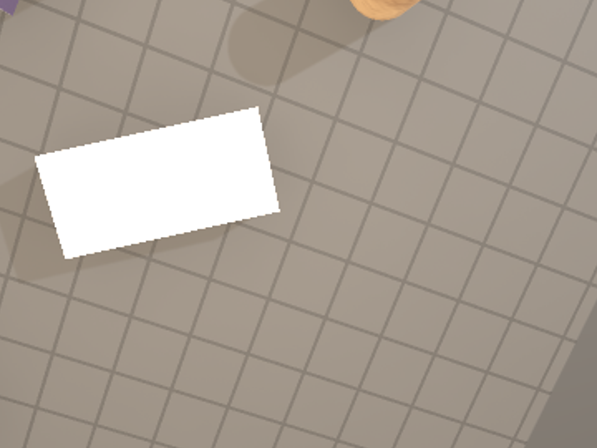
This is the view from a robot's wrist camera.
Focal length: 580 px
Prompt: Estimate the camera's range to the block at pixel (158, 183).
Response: 206 millimeters, roughly.

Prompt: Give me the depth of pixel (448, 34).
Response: 234 millimeters from the camera.

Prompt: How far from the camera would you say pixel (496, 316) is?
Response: 253 millimeters, roughly.

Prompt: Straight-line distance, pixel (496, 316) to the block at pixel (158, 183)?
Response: I'd say 154 millimeters.

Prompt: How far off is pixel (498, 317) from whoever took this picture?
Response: About 253 millimeters.

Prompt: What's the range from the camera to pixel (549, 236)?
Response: I'd say 250 millimeters.

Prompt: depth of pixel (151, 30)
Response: Pixel (151, 30) sits about 220 millimeters away.

